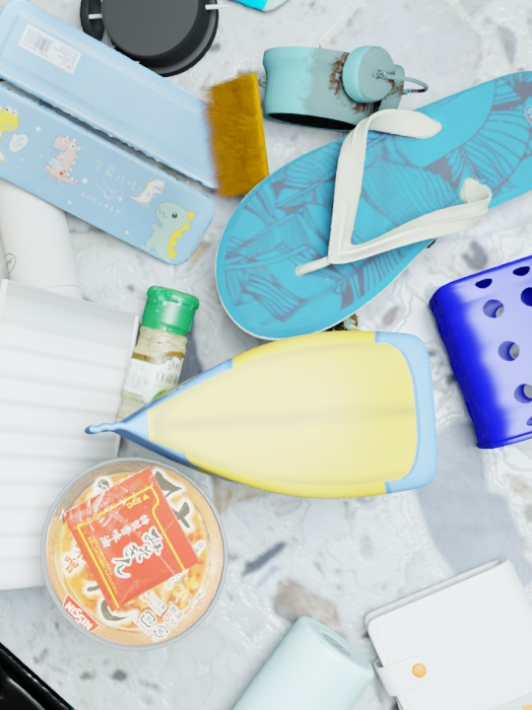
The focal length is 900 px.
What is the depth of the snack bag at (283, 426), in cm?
59.6
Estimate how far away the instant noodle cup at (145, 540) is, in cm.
64.0
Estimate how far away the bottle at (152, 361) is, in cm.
68.9
